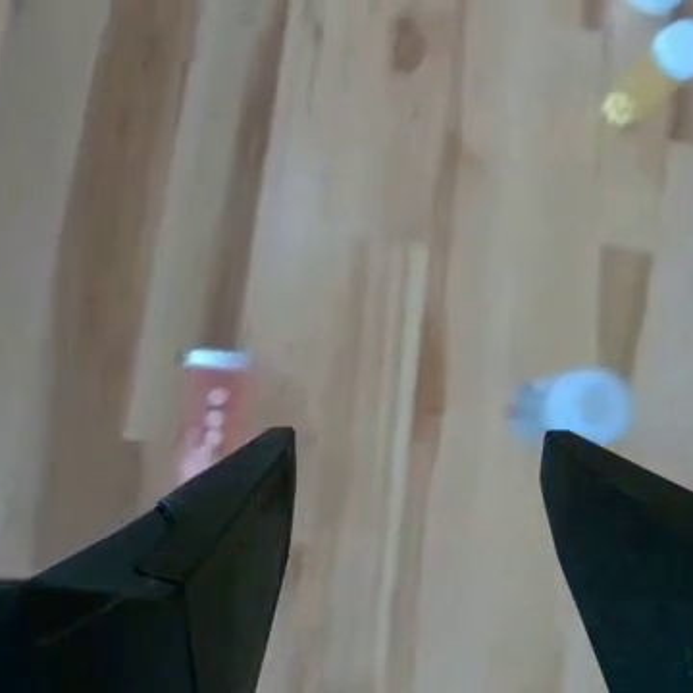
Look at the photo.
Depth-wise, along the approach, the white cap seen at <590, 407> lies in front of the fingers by 137 millimetres.
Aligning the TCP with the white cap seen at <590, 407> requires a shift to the right.
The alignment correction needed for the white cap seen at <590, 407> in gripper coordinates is 78 millimetres right and 53 millimetres down.
